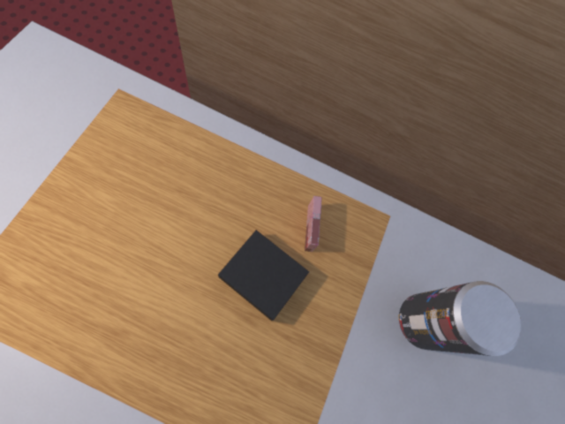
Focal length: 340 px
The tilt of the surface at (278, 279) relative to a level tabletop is 0°.
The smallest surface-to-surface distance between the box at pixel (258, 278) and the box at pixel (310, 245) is 24 millimeters.
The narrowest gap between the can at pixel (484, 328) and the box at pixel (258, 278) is 123 millimeters.
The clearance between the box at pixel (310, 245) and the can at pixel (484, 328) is 128 millimeters.
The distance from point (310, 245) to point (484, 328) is 189 millimeters.
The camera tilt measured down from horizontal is 69°.
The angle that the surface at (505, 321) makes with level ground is 0°.
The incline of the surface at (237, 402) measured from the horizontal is 0°.
